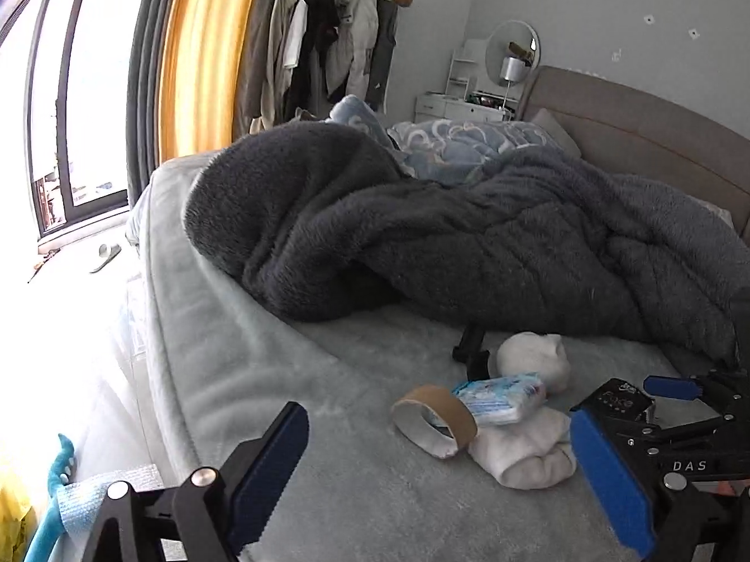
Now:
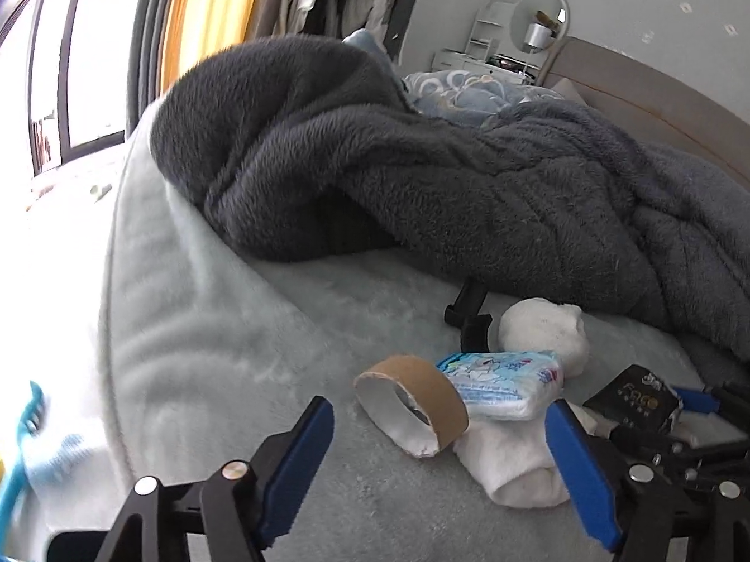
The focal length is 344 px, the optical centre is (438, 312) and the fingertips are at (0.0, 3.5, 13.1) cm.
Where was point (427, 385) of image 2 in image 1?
[445, 405]
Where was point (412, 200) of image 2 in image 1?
[418, 267]
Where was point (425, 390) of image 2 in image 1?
[444, 408]
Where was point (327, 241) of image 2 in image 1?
[350, 301]
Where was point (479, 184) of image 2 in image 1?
[470, 243]
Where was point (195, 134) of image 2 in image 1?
[229, 218]
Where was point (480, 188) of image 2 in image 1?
[471, 247]
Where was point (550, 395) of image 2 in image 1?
[535, 404]
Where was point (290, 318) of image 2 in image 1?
[334, 367]
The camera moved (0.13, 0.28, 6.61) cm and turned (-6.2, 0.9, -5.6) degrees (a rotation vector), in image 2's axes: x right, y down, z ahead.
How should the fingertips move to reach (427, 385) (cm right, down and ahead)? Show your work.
Match in image 1: (445, 405)
Lens distortion: too large to triangulate
Depth ≈ 14.5 cm
Right of the camera = (x − centre x) × depth / focal length = (427 − 438) × 14.5 / 344 = -0.5 cm
Down from the camera = (y − centre y) × depth / focal length = (385 − 312) × 14.5 / 344 = 3.1 cm
Offset = (right, down, depth) − fingertips = (-0.5, 3.1, 14.5) − (0.0, 3.5, 13.1) = (-0.5, -0.4, 1.4) cm
Between the fingers? maybe
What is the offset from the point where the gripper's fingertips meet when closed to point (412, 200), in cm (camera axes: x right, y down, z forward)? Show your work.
Match in image 1: (418, 267)
Lens distortion: too large to triangulate
Depth ≈ 22.4 cm
Right of the camera ≈ -1.7 cm
Down from the camera ≈ -7.6 cm
Offset = (right, down, depth) − fingertips = (-1.7, -7.6, 22.4) − (0.0, 3.5, 13.1) = (-1.7, -11.1, 9.3) cm
Between the fingers? no
